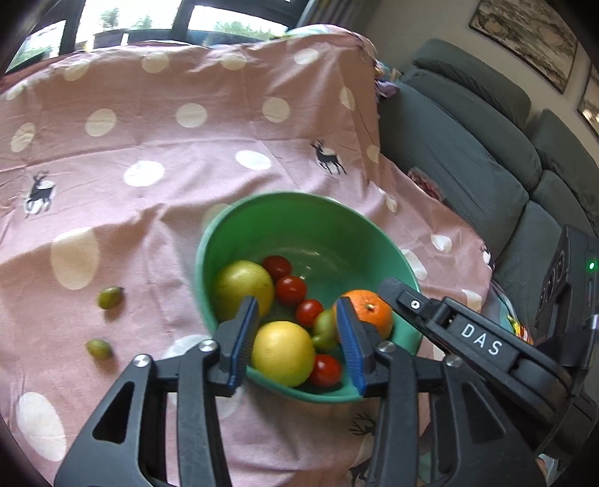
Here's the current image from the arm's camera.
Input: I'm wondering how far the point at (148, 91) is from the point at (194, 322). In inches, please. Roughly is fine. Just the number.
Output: 19
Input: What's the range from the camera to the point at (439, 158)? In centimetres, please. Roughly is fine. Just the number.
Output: 56
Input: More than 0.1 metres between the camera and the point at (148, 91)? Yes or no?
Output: yes
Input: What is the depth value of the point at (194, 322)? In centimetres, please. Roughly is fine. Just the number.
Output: 16
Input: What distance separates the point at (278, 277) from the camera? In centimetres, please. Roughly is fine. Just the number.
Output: 24
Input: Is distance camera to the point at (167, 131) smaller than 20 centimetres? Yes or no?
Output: no
